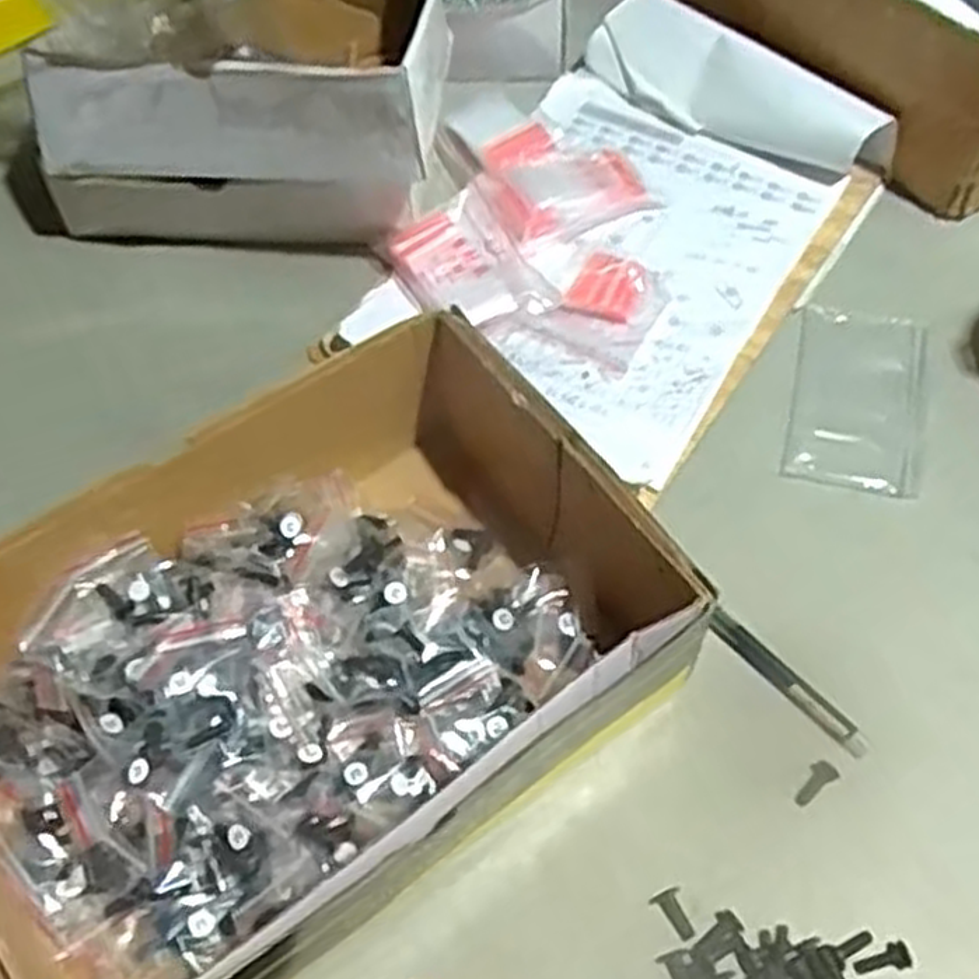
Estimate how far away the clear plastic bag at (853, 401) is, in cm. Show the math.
Opposite edges: (872, 317), (848, 490)
Physical size ≈ 10.0 cm
Size in pixels = √((872 - 848)² + (490 - 317)²) = 175 px
Focal length ≈ 1040 px
Depth = focal length × physical size / size in pixels = 1040 × 10.0 / 175 = 59.4 cm
